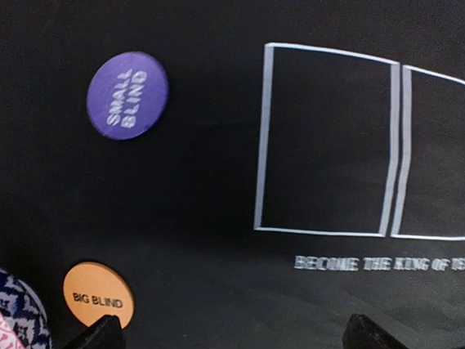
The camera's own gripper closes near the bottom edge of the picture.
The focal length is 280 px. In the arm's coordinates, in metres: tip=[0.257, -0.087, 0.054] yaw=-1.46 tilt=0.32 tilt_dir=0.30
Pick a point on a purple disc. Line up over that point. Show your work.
Purple disc: at (127, 96)
Spot straight below the gripper: (240, 278)
Error right in the image: about -0.058 m
Error up in the image: about 0.097 m
Image right, in the arm's axes = (cos(yaw), sin(yaw)) = (cos(-1.46), sin(-1.46)) = (0.111, -0.994)
Image up, in the arm's axes = (-sin(yaw), cos(yaw)) = (0.994, 0.111)
Move = error right * image right + error up * image up = -0.058 * (0.111, -0.994) + 0.097 * (0.994, 0.111) = (0.090, 0.068) m
New position = tip + move = (0.257, -0.087) + (0.090, 0.068) = (0.347, -0.019) m
Distance to move = sqrt(0.090^2 + 0.068^2) = 0.113 m
Already lined up (within 0.02 m)? 0.113 >= 0.02, so no
